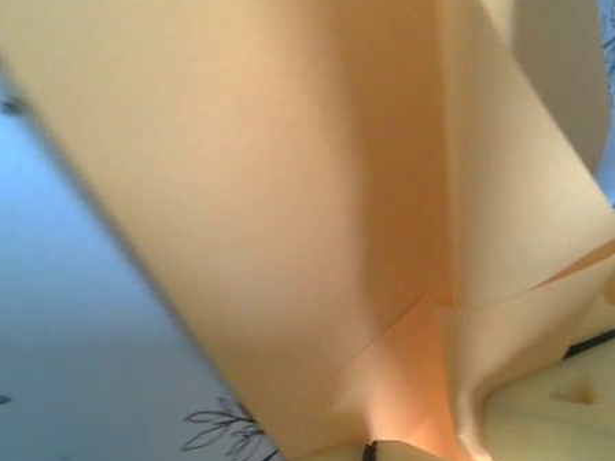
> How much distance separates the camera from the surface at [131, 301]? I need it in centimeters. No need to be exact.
Maybe 6 centimeters.
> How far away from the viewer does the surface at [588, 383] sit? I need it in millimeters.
Depth: 63 millimeters.
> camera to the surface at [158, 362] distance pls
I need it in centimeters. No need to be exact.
7 centimeters, roughly.
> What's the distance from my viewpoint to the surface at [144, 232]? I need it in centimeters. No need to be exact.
The depth is 6 centimeters.
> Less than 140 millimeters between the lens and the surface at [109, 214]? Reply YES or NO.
YES
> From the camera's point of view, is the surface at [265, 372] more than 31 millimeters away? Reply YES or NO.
YES
